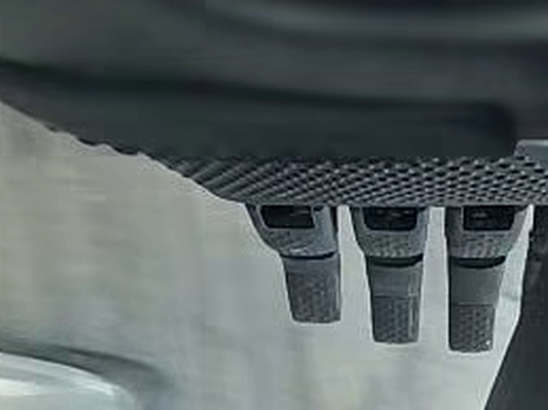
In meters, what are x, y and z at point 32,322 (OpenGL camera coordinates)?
(-0.208, -0.108, -0.625)

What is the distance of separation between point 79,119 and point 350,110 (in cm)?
2.6

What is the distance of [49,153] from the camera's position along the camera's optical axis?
2.073 ft

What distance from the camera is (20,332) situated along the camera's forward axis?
0.631 meters

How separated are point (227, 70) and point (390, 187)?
0.046 meters

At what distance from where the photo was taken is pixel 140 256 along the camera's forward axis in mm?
606

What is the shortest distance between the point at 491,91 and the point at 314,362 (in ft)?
1.924

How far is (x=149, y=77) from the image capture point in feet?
0.198

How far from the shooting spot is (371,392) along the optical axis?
62.6 centimetres

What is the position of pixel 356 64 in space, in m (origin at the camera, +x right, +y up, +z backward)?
(0.007, 0.011, -0.053)

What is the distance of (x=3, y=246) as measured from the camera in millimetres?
634

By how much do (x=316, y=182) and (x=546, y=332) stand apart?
0.159 ft

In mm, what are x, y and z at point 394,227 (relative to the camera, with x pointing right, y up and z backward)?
(27, -5, -144)

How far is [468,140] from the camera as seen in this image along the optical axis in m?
0.060

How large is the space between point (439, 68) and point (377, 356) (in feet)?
1.984

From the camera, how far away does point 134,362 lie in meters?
0.597

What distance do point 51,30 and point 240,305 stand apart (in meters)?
0.559

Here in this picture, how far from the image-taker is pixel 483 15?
0.048 metres
